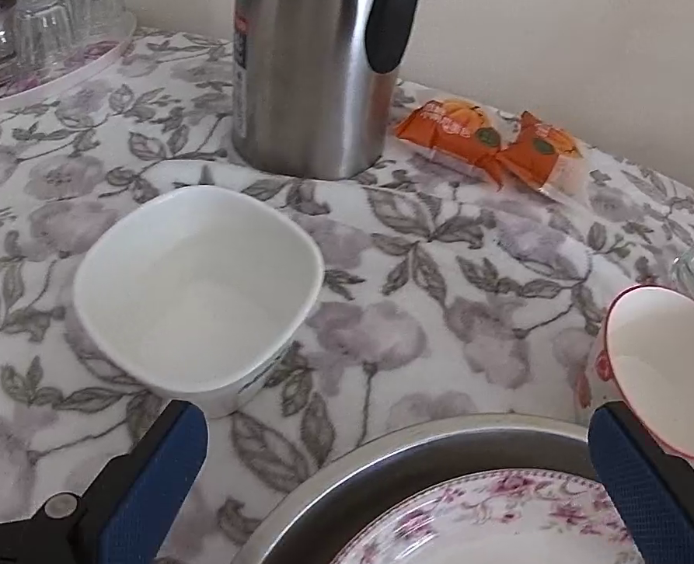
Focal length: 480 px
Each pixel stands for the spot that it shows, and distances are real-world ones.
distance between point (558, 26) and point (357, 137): 270 mm
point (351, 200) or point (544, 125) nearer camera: Point (351, 200)
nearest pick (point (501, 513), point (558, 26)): Point (501, 513)
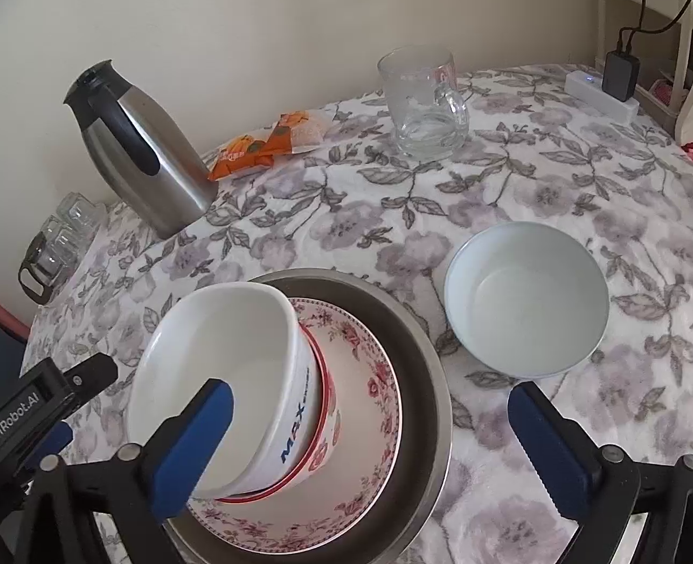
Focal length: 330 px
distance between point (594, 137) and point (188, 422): 467 mm
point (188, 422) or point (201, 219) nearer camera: Point (188, 422)
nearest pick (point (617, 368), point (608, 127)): Point (617, 368)
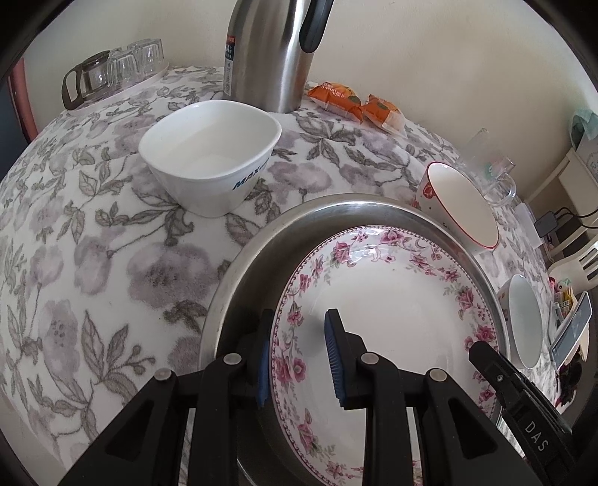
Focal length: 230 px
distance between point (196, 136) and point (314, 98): 203 mm
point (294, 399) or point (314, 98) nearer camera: Point (294, 399)
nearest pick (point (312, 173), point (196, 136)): Point (196, 136)
